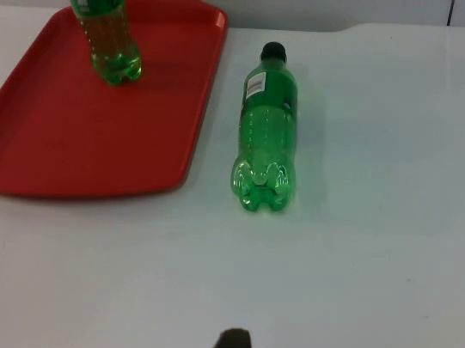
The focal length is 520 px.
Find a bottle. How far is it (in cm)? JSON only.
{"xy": [262, 176], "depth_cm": 48.0}
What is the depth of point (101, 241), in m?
0.499
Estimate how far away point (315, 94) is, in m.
0.628
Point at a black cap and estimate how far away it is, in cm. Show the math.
Location: (273, 51)
Opposite edges: (262, 50), (286, 52)
Apparent size = sqrt((286 - 262)**2 + (52 - 50)**2) = 24 px
Physical size ~ 2.8 cm
Distance from the camera = focal length * physical size / apparent size = 520 * 2.8 / 24 = 60.7 cm
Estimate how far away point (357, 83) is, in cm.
63.5
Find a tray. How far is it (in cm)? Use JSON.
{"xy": [81, 137], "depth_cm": 59.5}
